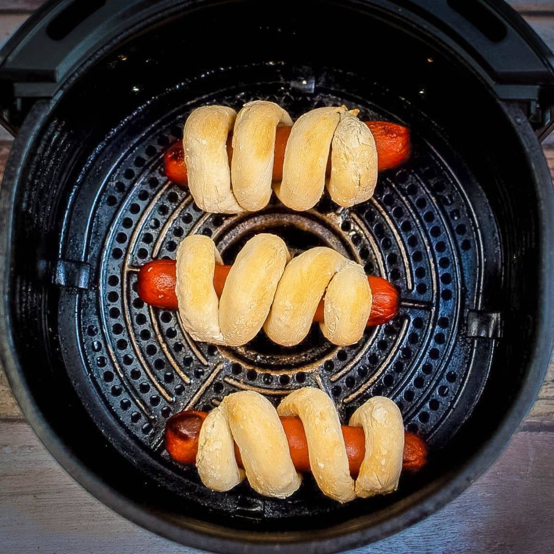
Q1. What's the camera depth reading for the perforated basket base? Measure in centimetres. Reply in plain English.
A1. Around 41.0 centimeters.

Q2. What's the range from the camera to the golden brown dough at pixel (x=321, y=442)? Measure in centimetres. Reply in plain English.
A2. 35.8 centimeters from the camera.

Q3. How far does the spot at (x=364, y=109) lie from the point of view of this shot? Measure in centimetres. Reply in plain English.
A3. 40.6 centimeters or so.

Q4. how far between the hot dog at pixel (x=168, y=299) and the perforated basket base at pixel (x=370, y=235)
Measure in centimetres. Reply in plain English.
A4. Around 10.8 centimeters, point to point.

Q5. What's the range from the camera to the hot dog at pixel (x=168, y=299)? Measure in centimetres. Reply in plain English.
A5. That's 38.3 centimeters.

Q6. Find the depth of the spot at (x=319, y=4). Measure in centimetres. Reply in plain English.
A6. About 35.8 centimeters from the camera.

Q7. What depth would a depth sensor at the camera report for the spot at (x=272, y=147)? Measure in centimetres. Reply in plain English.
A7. Roughly 36.9 centimeters from the viewpoint.

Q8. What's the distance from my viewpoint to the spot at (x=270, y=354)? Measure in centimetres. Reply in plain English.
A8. The camera is 41.1 centimeters from the spot at (x=270, y=354).

